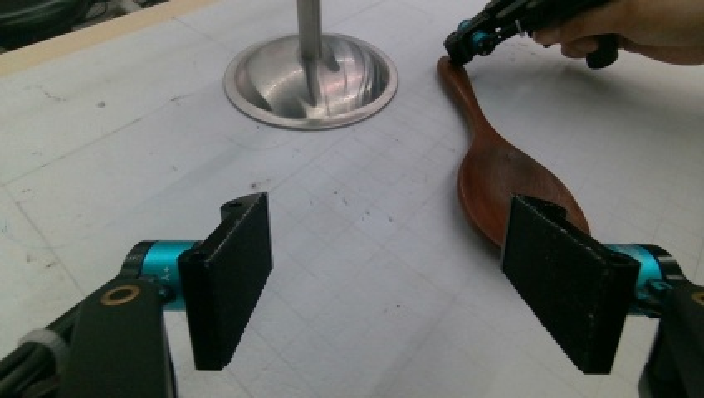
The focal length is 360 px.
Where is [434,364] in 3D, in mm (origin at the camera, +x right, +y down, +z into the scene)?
(38, 78, 169)

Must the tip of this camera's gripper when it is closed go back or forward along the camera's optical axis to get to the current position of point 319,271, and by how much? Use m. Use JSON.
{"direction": "forward", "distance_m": 0.083}

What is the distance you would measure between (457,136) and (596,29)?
13.5 cm

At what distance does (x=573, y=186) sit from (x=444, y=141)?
9.2 cm

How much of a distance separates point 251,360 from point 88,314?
12.1 cm

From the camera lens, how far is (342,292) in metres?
0.19

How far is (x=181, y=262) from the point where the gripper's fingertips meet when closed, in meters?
0.06

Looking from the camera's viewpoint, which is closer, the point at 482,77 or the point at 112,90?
the point at 112,90

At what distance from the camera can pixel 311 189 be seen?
233 millimetres

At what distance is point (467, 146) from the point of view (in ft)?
0.87

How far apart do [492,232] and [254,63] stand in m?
0.24

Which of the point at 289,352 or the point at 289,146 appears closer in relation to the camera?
the point at 289,352

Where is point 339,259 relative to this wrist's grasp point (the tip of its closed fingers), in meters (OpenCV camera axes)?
(-0.017, 0.026, 0.088)

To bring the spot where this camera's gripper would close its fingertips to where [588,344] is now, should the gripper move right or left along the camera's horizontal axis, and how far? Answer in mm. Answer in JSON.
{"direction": "right", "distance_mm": 37}

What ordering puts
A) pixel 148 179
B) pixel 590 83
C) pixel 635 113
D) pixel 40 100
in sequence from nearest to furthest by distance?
pixel 148 179 → pixel 40 100 → pixel 635 113 → pixel 590 83

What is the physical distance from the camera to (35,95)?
0.923ft

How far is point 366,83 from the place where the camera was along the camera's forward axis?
0.30m

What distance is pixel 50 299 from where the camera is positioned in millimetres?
180

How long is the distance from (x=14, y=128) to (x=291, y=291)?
24.3cm

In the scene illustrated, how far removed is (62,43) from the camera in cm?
34.0

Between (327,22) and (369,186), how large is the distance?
0.23 m

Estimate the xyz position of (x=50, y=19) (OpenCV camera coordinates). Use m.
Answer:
(-0.698, -0.417, 0.829)

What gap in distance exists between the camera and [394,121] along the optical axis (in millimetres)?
279

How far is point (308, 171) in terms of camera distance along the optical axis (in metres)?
0.24

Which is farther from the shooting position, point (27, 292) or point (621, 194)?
point (621, 194)

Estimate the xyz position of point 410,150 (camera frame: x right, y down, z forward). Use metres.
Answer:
(0.042, -0.035, 0.260)

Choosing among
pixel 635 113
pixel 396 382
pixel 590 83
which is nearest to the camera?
pixel 396 382
